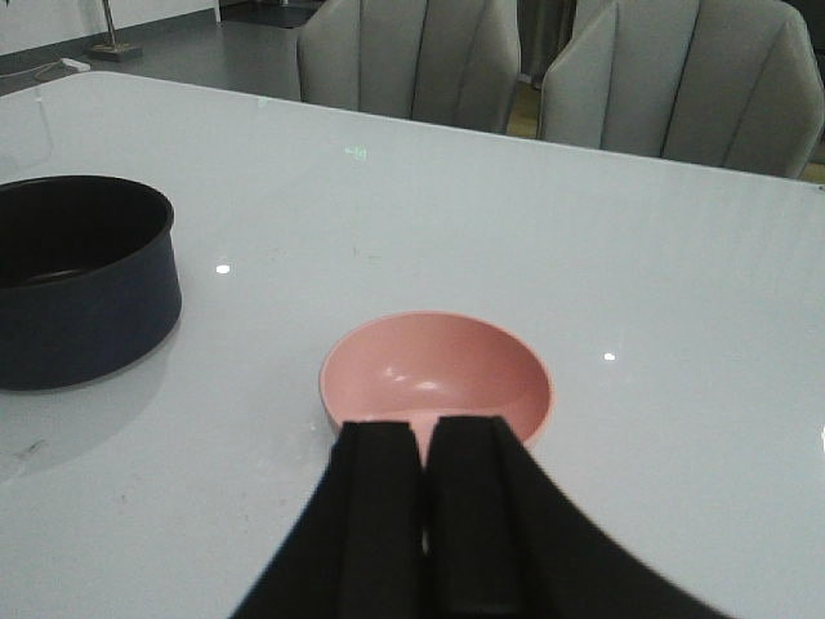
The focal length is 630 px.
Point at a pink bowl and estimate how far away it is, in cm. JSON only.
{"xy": [417, 368], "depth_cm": 41.3}
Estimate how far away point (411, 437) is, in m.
0.105
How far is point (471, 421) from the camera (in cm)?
11.1
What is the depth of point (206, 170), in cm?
75.5
